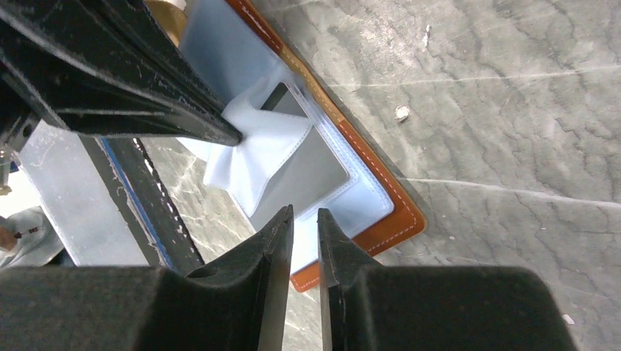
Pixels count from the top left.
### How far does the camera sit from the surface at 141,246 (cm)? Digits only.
35.2

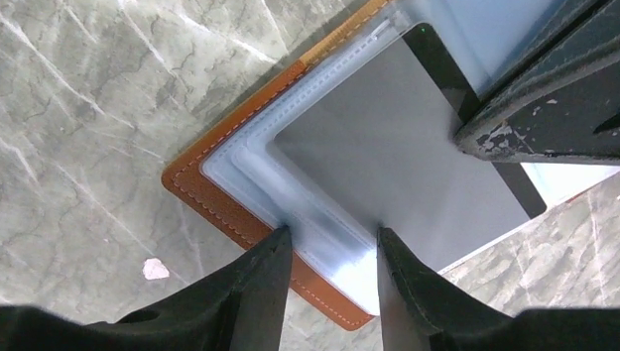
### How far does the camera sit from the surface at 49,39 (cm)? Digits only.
11.5

